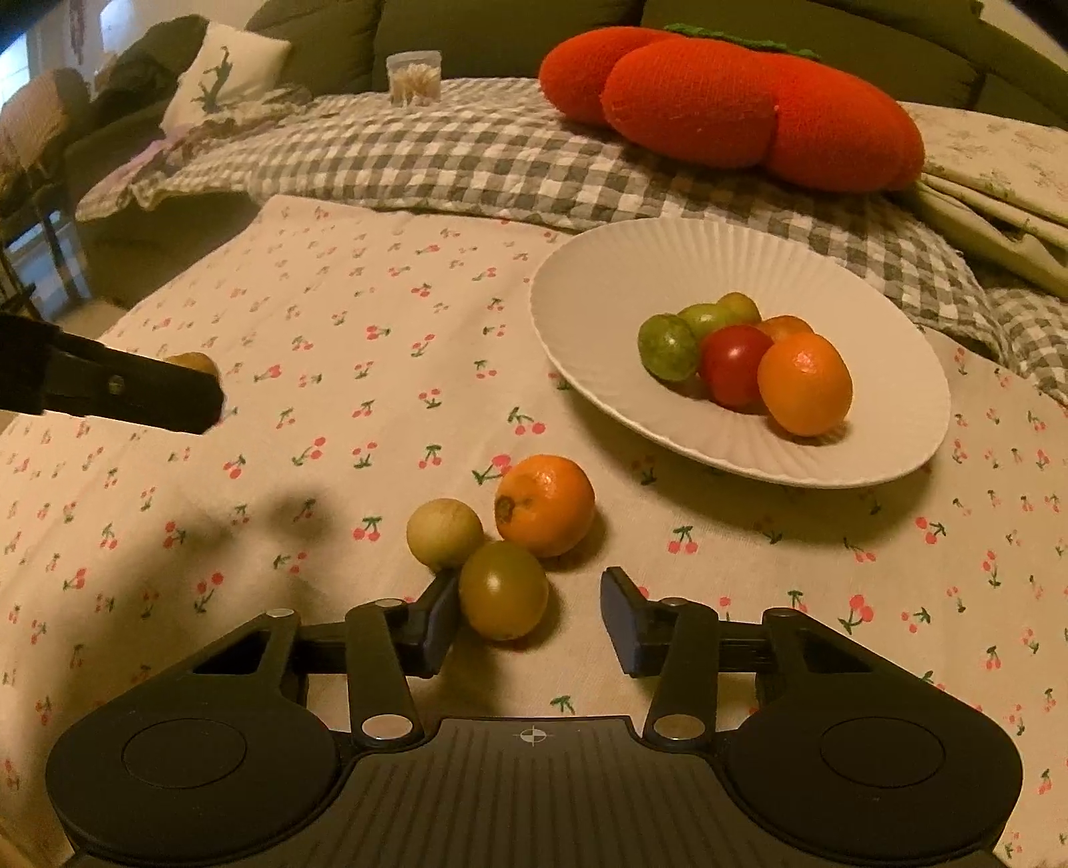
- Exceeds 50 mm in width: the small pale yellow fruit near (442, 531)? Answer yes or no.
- no
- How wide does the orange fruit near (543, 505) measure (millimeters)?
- ~33 mm
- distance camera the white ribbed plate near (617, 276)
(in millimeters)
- ~260 mm
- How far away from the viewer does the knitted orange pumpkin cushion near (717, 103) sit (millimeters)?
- ~257 mm
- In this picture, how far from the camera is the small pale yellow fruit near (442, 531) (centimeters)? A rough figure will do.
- ~15 cm
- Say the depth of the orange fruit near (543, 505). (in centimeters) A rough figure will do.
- ~16 cm
